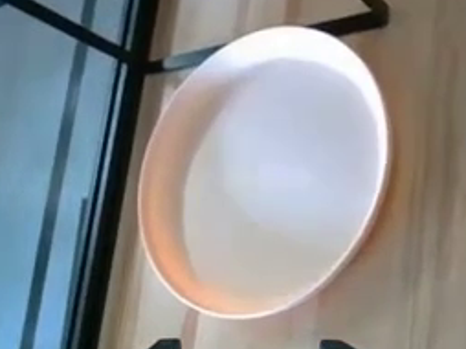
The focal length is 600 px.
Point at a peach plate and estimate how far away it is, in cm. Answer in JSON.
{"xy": [266, 168], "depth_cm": 39.0}
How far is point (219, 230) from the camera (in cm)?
40.6
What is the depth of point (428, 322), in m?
0.306
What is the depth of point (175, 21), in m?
0.472
